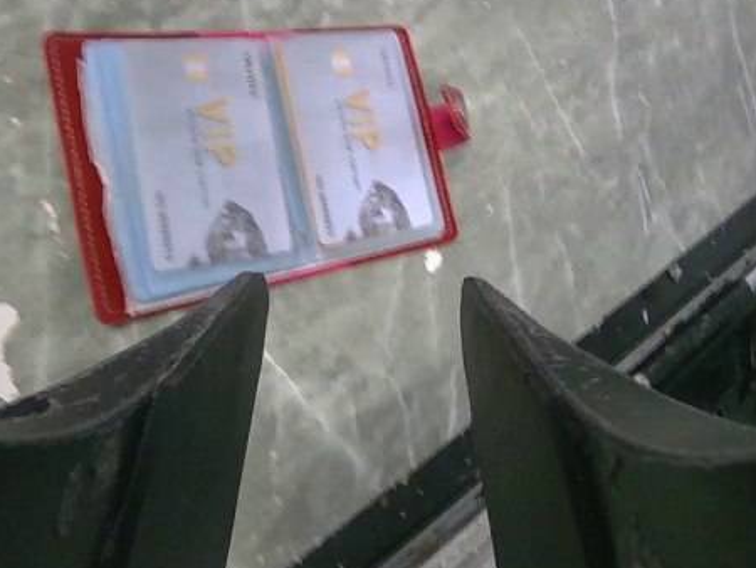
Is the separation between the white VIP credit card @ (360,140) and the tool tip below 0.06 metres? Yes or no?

no

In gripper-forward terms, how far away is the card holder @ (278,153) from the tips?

10.2 centimetres

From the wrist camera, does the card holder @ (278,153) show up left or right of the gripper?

left

